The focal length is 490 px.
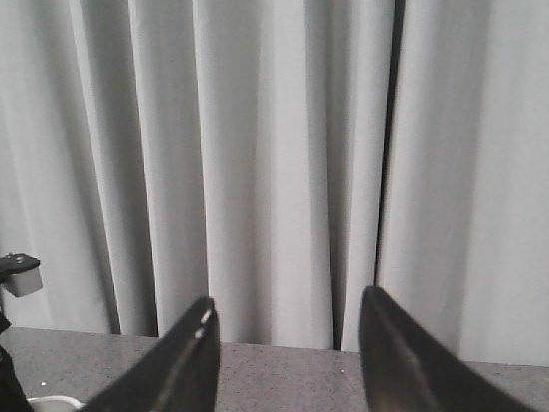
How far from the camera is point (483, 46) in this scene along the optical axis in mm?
600

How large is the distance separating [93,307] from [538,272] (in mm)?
648

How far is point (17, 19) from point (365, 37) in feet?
1.577

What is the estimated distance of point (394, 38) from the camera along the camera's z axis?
61.7cm

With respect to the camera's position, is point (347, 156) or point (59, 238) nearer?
point (347, 156)

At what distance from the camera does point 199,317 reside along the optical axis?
0.324 feet

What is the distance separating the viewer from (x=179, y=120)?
27.84 inches

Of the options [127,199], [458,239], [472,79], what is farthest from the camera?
[127,199]

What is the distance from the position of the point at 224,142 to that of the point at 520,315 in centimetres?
46.0

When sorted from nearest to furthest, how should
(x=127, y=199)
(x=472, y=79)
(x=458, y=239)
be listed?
(x=472, y=79), (x=458, y=239), (x=127, y=199)

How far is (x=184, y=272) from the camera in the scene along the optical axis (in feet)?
2.528

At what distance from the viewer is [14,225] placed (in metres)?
0.806

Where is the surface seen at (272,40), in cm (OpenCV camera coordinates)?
(-0.3, -21.7, 63.9)

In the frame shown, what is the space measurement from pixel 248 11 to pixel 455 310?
50.1 cm

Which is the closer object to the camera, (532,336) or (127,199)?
(532,336)

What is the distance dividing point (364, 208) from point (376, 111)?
4.98 inches

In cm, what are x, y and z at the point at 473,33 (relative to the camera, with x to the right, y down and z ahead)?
(24.5, -21.2, 59.6)

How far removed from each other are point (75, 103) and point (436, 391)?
0.768 meters

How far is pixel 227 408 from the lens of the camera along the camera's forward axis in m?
0.583

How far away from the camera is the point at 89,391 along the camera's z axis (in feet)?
2.067

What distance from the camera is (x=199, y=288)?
78.9 cm

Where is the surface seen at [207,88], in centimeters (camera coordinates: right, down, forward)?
(-8.9, -15.6, 64.6)

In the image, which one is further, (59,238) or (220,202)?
(59,238)
